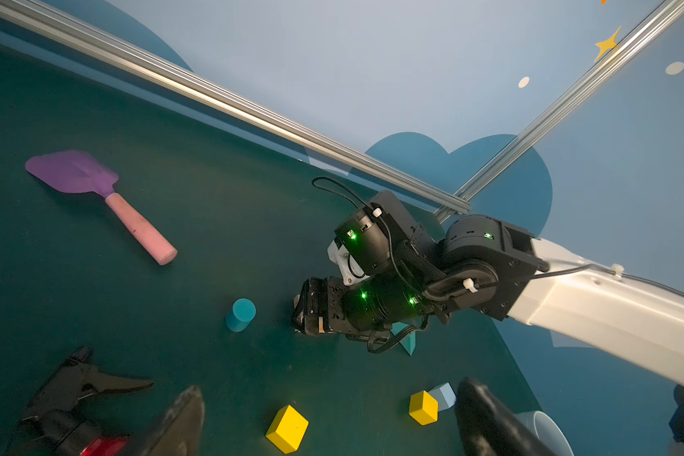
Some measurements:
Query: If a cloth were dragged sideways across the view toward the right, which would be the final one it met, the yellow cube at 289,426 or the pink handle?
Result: The yellow cube
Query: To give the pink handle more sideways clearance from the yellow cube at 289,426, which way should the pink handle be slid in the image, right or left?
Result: Left
